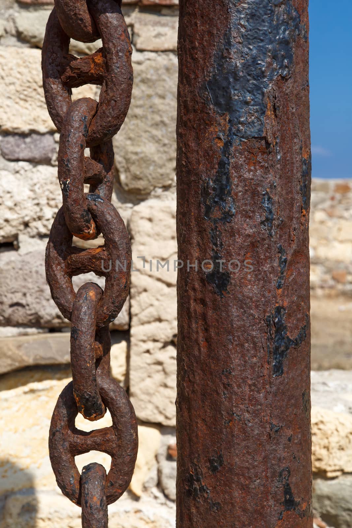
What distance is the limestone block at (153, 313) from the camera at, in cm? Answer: around 157.5 centimeters
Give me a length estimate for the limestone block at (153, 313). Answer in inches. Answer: around 17.7 inches
